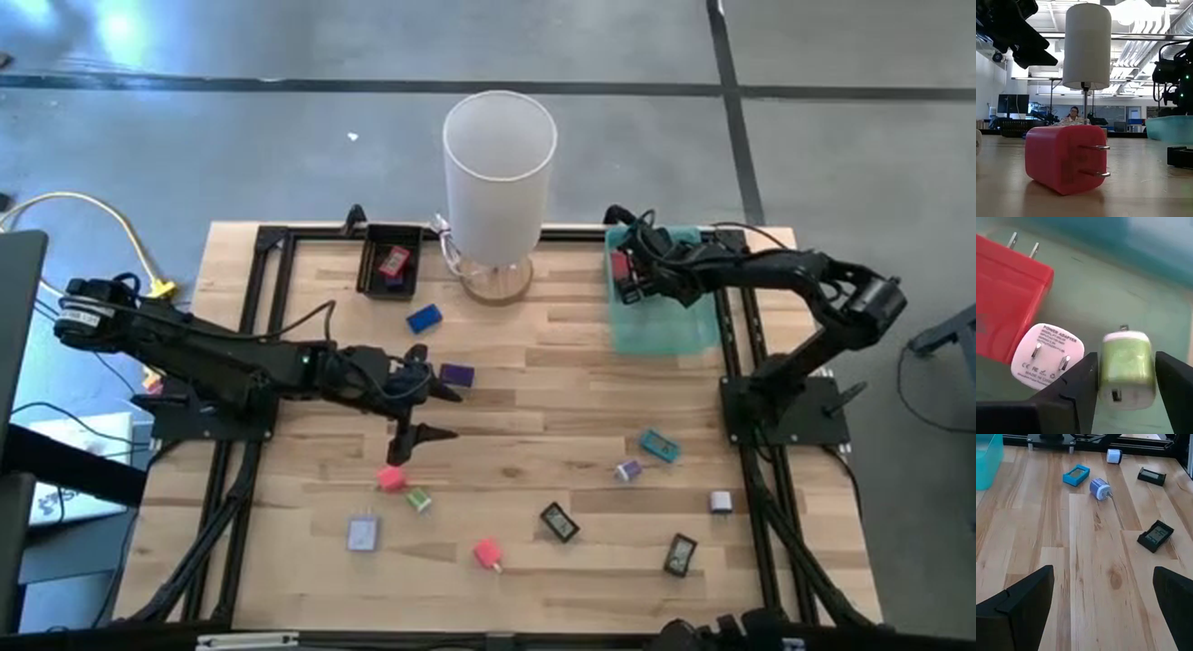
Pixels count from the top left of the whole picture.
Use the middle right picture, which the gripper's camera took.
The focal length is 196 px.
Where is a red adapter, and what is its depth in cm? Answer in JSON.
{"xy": [979, 295], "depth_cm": 9.2}
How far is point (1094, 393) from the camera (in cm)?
8.9
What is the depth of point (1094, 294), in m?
0.142
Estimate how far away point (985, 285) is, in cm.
9.4
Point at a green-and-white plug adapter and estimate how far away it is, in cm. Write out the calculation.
Location: (1126, 367)
Endpoints: (1099, 370), (1155, 369)
Apparent span = sqrt((1155 - 1099)^2 + (370 - 369)^2) = 56 px
True span ≈ 2.7 cm
Depth = focal length * true span / apparent span = 196 * 2.7 / 56 = 9.5 cm
